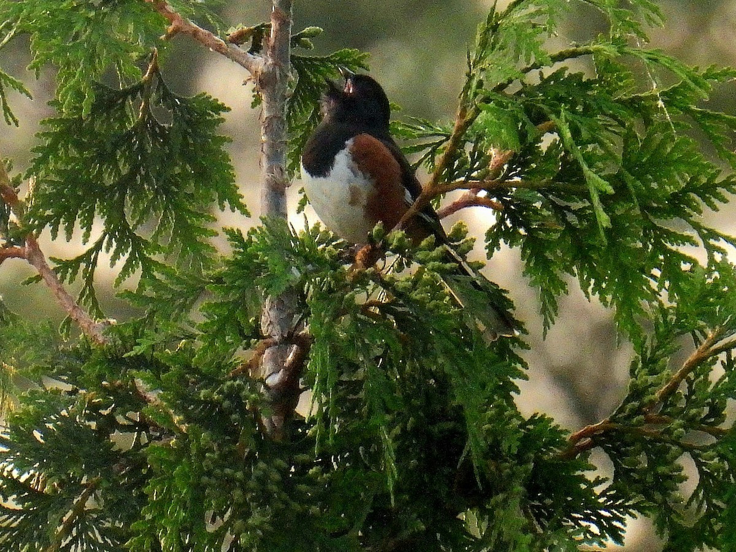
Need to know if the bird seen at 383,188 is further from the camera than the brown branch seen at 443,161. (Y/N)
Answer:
Y
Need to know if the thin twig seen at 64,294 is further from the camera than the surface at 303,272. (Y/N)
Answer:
Y
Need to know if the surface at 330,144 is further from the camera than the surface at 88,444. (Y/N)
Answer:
Y
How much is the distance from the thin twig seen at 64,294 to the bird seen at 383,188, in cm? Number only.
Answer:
21.6
